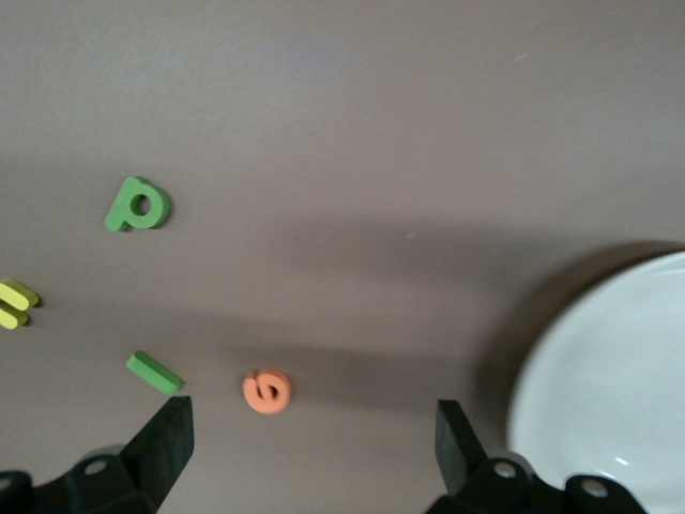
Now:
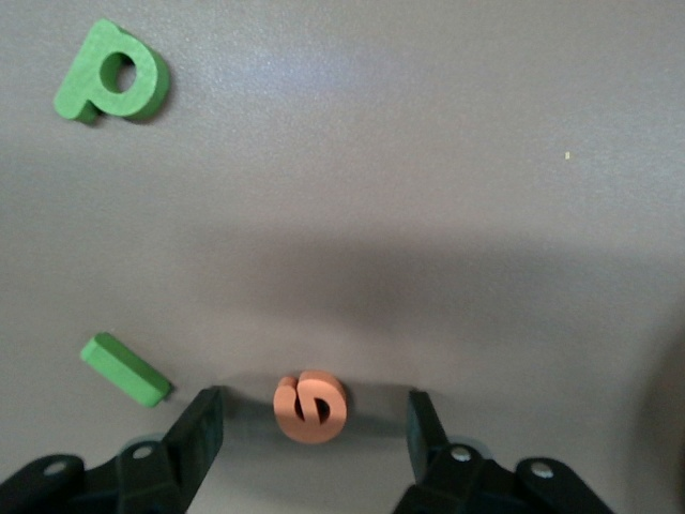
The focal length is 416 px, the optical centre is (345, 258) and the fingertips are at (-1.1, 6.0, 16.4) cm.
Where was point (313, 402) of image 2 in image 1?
[268, 388]
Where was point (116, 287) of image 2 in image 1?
[145, 323]
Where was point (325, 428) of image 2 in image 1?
[277, 403]
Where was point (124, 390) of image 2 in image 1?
[153, 385]
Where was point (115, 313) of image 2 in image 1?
[145, 338]
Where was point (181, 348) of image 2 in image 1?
[186, 358]
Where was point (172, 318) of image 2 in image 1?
[180, 340]
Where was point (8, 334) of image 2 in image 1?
[81, 354]
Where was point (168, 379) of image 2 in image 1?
[180, 377]
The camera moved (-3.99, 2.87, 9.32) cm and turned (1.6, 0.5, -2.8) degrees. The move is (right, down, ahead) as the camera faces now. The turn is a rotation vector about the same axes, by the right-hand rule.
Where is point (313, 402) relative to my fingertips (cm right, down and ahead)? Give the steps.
Same point in image 1: (268, 388)
Lens distortion: small
Without the rotation = (268, 388) rotated by (-1.6, -0.5, 2.8) degrees = (257, 397)
Disparity in x = 257 - 313 = -56 px
Pixels from centre = 257 - 345 = -88 px
Depth = (focal length × move right - pixels from centre × move ahead) / disparity = (416 × (-3.99) - (-88) × 9.32) / (-56) = (-1659.84 - (-820.16)) / (-56) = -839.68 / (-56) = 15.0 cm
Right of the camera = (x - centre x) × depth / focal length = (313 - 345) × 15.0 / 416 = -1.2 cm
Down from the camera = (y - centre y) × depth / focal length = (402 - 258) × 15.0 / 416 = 5.2 cm
Offset = (right, down, depth) - fingertips = (-1.2, 5.2, 15.0) - (-1.1, 6.0, 16.4) = (-0.1, -0.8, -1.4) cm
Is that point where the fingertips would close? yes
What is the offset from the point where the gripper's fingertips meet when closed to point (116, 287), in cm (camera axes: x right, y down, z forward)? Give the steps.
Same point in image 1: (145, 323)
Lens distortion: small
Without the rotation = (145, 323) rotated by (-1.6, -0.5, 2.8) degrees = (136, 325)
Disparity in y = 325 - 287 = 38 px
Pixels from centre = 325 - 258 = 67 px
Depth = (focal length × move down - pixels from centre × move ahead) / disparity = (416 × 2.87 - 67 × 9.32) / 38 = (1193.92 - 624.44) / 38 = 569.48 / 38 = 15.0 cm
Right of the camera = (x - centre x) × depth / focal length = (116 - 345) × 15.0 / 416 = -8.3 cm
Down from the camera = (y - centre y) × depth / focal length = (287 - 258) × 15.0 / 416 = 1.0 cm
Offset = (right, down, depth) - fingertips = (-8.3, 1.0, 15.0) - (-1.1, 6.0, 16.4) = (-7.2, -5.0, -1.4) cm
Is that point where the fingertips would close? no
